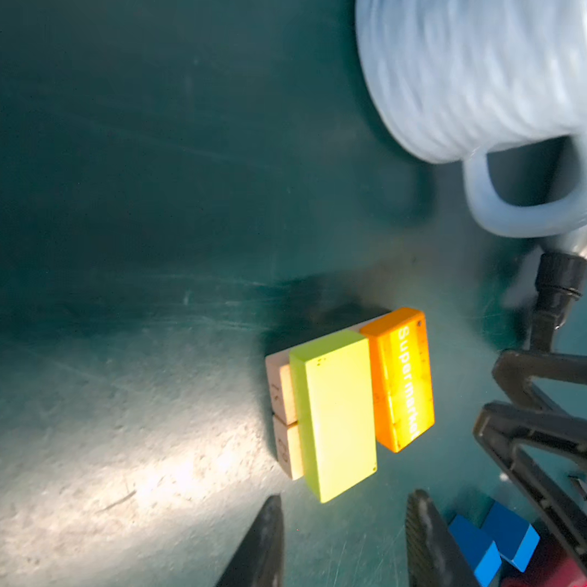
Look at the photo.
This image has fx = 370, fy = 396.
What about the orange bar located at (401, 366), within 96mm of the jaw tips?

Yes.

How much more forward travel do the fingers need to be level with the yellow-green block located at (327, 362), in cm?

Approx. 5cm.

